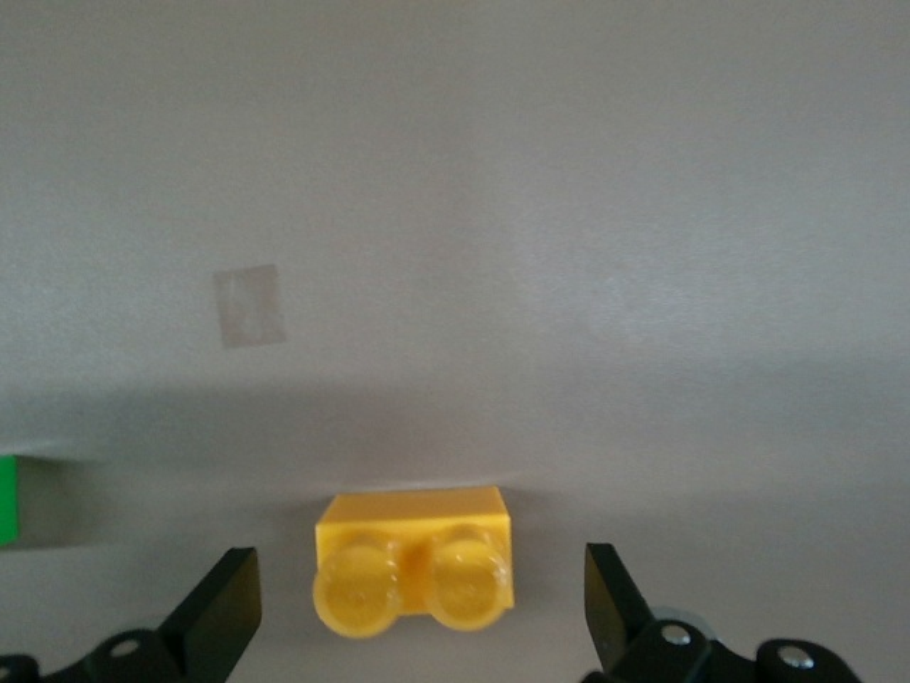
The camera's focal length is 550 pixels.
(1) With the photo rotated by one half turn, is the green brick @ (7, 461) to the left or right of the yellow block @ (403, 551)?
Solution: right
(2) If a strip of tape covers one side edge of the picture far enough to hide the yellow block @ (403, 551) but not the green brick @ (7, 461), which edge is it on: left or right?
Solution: right
